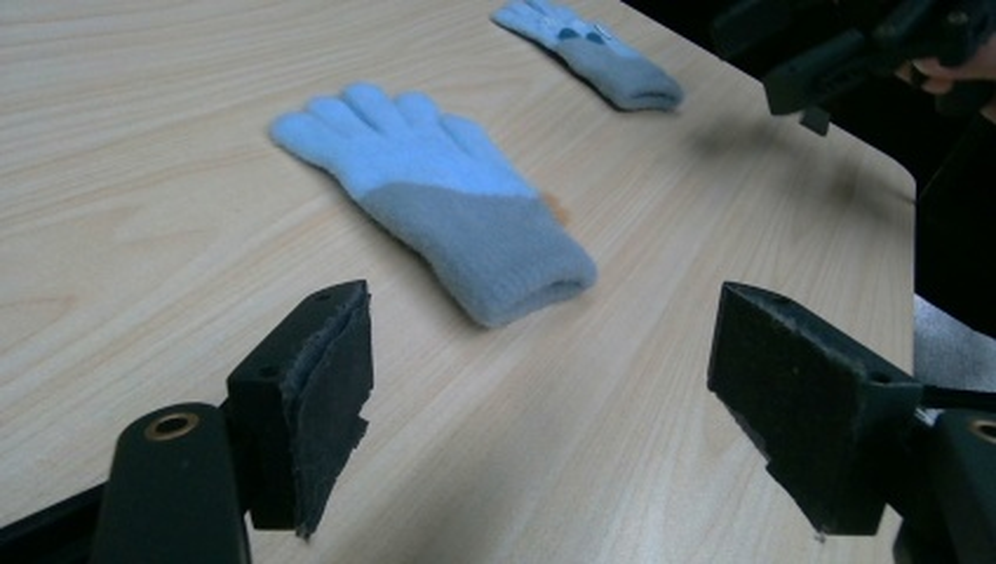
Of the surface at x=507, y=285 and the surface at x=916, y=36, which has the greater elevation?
The surface at x=916, y=36

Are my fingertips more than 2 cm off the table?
Yep

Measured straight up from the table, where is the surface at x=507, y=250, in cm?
1.8 cm

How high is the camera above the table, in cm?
13.4 cm

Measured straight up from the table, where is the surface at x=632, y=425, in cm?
0.0 cm

